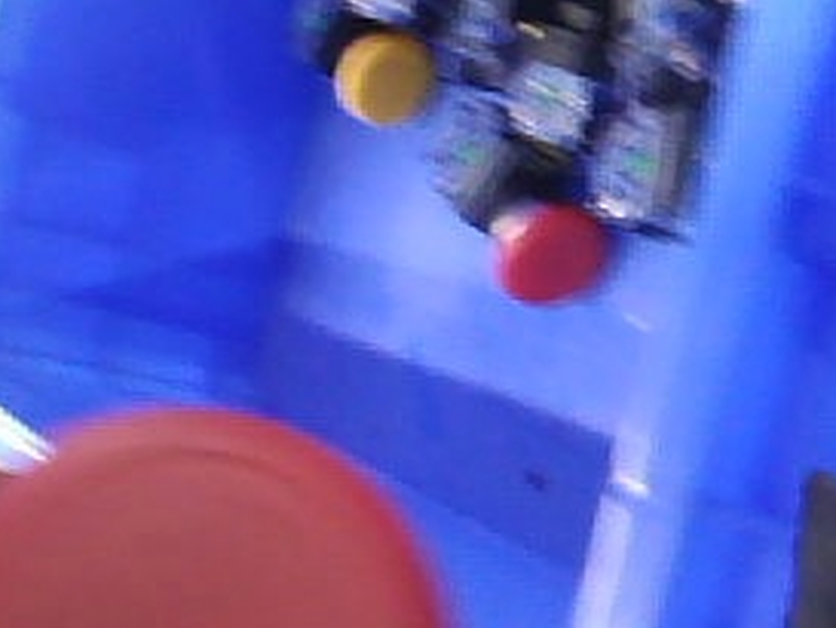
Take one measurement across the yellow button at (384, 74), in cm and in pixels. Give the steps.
Actual span ≈ 3.7 cm
Endpoints: (384, 32), (384, 124)
Span in the image = 124 - 32 = 92 px
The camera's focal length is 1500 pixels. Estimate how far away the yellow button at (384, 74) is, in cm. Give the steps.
Distance = focal length × actual span / span in the image = 1500 × 3.7 / 92 = 60.3 cm
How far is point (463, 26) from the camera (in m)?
0.535
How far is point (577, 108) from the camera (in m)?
0.485
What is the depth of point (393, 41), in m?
0.585
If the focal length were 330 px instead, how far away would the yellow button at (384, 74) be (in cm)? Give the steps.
Distance = focal length × actual span / span in the image = 330 × 3.7 / 92 = 13.3 cm
